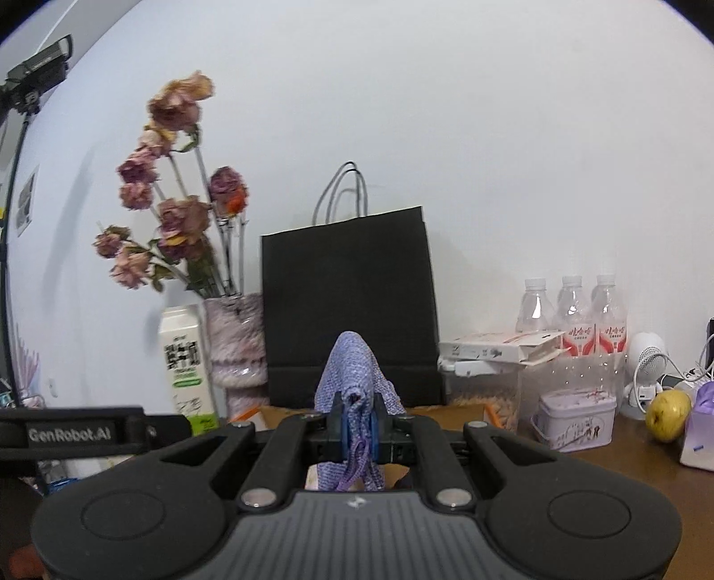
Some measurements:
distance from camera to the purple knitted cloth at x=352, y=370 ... 126 millimeters.
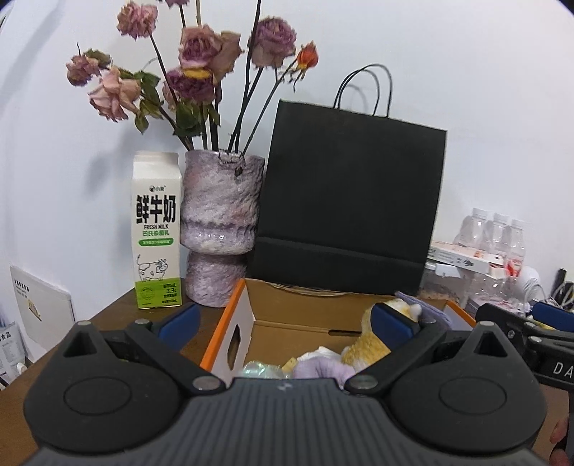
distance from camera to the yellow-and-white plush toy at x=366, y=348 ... 235 millimeters.
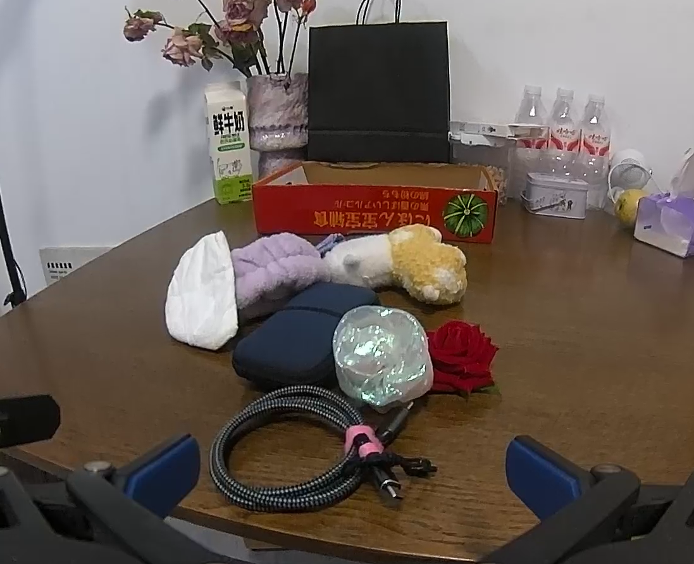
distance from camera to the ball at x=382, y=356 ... 256 millimeters.
